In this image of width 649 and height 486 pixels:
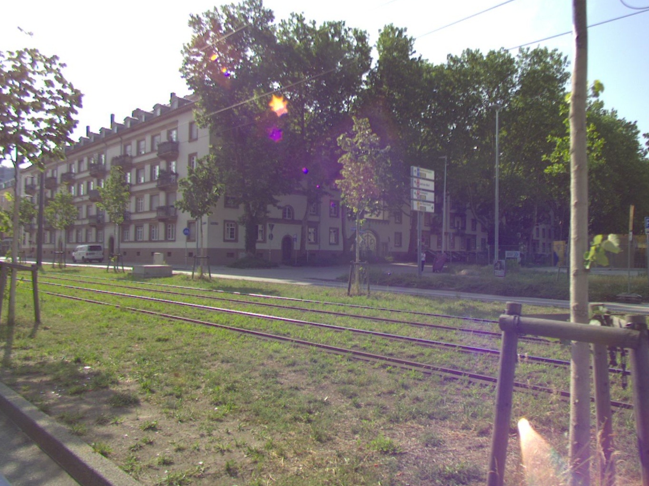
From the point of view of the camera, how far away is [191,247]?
46.3 m

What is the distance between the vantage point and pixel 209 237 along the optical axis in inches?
1748

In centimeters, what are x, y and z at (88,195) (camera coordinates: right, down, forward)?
(-3134, -619, 6546)

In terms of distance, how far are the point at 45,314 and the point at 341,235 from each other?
155ft

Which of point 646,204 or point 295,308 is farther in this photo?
point 646,204

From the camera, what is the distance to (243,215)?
40.3 meters

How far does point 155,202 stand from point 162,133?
281 inches

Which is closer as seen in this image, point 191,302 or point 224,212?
point 191,302

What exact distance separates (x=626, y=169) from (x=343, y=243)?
1812 inches

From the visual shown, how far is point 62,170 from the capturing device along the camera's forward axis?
73075 mm

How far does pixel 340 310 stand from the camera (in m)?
12.0

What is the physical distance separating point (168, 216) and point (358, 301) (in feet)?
125

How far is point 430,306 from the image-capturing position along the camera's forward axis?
1312 centimetres

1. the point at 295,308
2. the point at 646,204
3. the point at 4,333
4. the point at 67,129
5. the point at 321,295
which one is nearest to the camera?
the point at 4,333

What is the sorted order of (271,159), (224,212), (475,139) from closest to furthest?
(271,159), (224,212), (475,139)

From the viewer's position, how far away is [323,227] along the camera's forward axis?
54705 mm

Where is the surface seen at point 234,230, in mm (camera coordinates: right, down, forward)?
(-8646, -1177, 46534)

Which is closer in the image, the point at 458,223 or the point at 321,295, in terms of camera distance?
the point at 321,295

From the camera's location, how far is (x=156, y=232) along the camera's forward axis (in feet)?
170

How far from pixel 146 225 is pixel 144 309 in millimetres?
43533

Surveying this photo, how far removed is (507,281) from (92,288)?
17006 mm

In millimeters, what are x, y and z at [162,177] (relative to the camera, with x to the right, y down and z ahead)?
(-16611, -6553, 49961)

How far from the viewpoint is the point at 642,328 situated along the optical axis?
8.78 metres
